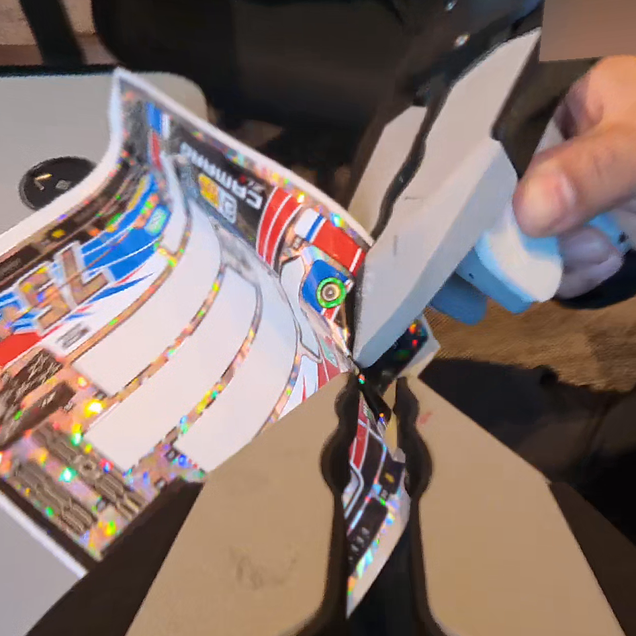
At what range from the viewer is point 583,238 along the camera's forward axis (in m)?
0.194

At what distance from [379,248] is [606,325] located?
1063 mm

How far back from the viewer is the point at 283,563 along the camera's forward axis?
75mm

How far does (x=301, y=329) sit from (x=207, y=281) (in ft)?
0.144

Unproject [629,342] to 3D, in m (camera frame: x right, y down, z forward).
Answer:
(0.620, 0.052, 1.022)

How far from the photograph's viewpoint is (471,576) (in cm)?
6.9

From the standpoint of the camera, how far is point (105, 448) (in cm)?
18.6

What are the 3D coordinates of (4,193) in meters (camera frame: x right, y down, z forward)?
(-0.130, -0.047, 0.262)

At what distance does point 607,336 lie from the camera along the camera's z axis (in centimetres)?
103.2

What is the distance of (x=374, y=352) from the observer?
0.142 meters

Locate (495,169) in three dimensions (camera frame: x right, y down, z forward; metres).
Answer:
(0.046, -0.036, 0.143)

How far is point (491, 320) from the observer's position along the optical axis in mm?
1055

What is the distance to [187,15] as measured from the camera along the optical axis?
2.495 feet

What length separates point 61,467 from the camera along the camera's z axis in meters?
0.184

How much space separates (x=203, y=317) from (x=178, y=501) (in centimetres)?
10.9

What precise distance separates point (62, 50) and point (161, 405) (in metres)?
1.472
